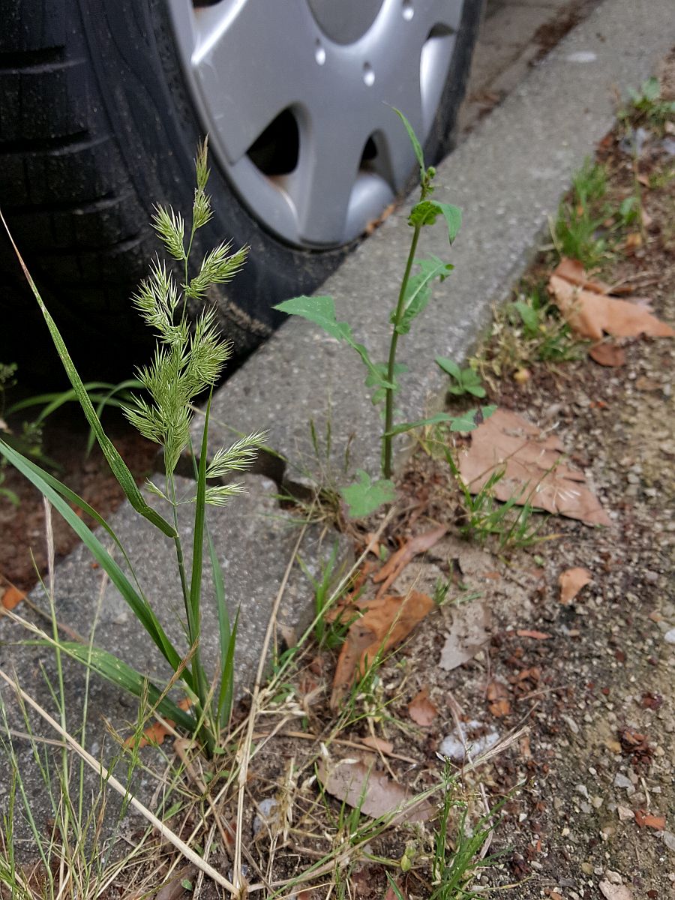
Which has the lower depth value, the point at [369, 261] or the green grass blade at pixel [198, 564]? green grass blade at pixel [198, 564]
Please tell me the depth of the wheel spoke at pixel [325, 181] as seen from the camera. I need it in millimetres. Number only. 940
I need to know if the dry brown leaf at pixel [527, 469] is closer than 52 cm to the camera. No.
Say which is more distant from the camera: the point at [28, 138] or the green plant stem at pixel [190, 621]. point at [28, 138]
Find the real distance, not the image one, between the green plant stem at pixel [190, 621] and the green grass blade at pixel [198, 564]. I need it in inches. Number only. 1.4
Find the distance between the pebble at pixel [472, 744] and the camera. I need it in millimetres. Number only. 665
